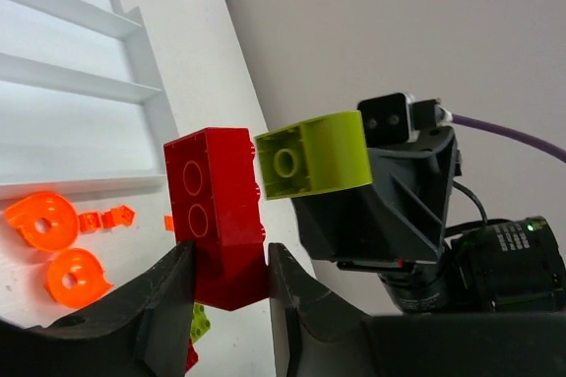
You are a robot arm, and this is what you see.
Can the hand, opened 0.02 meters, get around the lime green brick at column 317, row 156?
No
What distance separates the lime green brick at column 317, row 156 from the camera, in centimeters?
Depth: 16.6 centimeters.
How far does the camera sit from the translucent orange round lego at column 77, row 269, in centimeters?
It's roughly 30.1 centimeters from the lens.
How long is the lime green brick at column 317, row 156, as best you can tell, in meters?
My estimate is 0.049 meters.
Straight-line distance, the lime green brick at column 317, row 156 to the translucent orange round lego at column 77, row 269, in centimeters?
Straight line: 22.5 centimeters.
